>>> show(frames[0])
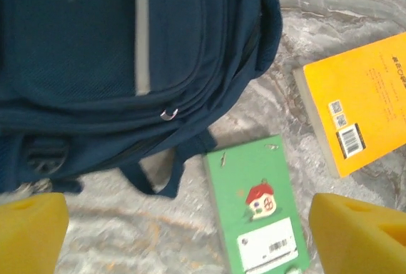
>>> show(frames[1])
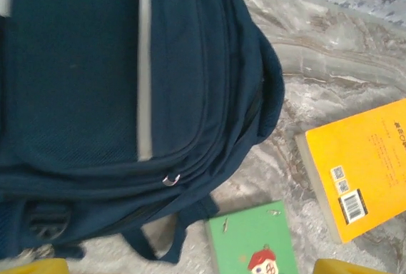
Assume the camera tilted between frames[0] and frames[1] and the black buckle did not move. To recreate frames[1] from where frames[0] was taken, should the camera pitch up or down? up
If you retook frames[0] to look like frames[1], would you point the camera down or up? up
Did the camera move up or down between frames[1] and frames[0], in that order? down
